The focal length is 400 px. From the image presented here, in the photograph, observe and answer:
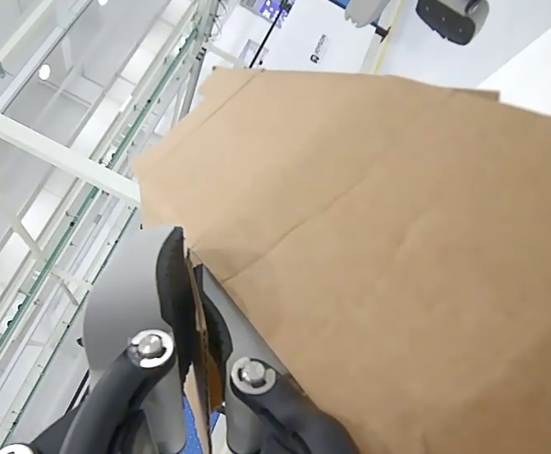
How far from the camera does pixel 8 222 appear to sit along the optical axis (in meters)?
4.60

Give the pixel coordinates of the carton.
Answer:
[423, 283]

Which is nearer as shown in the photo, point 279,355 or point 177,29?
point 279,355

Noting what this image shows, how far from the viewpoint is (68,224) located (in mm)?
5481

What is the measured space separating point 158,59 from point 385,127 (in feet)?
22.62

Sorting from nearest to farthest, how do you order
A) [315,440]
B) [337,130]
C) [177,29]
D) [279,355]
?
[315,440] < [279,355] < [337,130] < [177,29]

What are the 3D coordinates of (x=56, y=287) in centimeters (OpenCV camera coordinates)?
(-333.3, 90.5, 551.4)

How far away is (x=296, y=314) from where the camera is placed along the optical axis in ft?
0.32

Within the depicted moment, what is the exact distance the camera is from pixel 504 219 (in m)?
0.09

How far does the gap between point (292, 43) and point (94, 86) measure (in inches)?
130.73

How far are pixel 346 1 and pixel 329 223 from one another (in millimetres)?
4645

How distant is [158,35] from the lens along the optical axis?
633.9 cm

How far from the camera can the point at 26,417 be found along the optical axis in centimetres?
502.7

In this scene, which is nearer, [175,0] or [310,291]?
[310,291]

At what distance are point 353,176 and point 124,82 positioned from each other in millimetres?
6743

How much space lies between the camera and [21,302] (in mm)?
5079

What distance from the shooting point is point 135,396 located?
2.85 inches

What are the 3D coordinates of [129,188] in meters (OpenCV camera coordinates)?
(-1.270, -0.346, 3.340)
